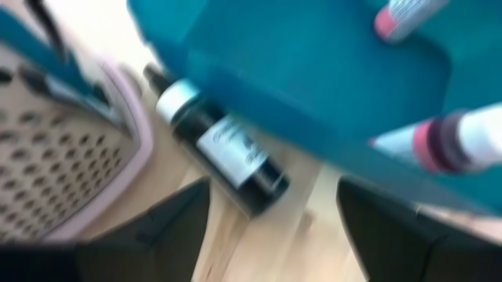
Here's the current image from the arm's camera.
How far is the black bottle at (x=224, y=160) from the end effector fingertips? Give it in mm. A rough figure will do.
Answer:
52 mm
